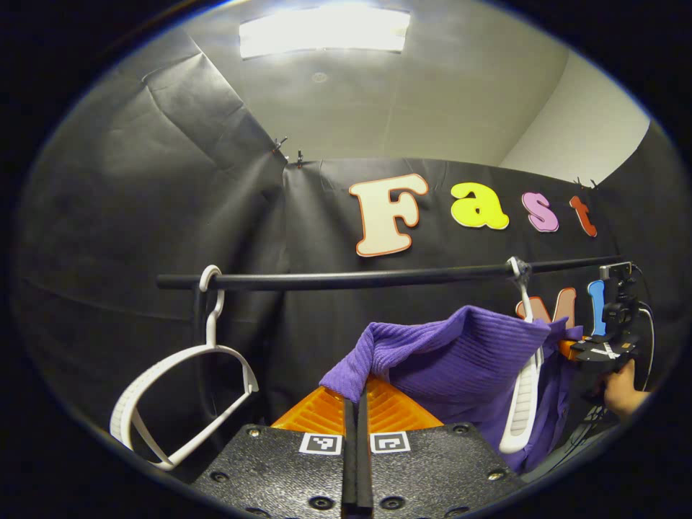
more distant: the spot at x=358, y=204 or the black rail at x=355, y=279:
The spot at x=358, y=204.
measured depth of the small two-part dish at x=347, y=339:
Small two-part dish not visible.
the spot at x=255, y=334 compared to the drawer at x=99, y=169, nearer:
Not found.
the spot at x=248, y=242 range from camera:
51.2 centimetres.
